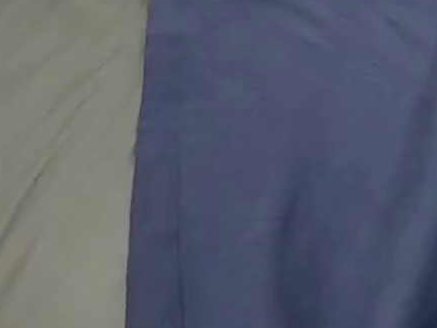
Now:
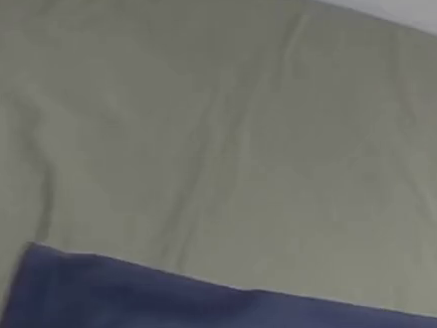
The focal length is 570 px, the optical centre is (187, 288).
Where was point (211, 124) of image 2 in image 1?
out of view
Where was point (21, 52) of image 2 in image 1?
out of view
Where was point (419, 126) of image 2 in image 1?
out of view
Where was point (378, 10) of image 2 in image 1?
out of view
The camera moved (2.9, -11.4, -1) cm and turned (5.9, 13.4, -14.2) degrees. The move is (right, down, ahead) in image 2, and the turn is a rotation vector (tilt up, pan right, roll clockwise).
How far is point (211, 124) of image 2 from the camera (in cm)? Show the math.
Same point in image 1: out of view, so can't triangulate
Depth by eye ≈ 50.7 cm
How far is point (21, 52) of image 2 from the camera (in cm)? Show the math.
Same point in image 1: out of view, so can't triangulate
Depth by eye ≈ 56.4 cm
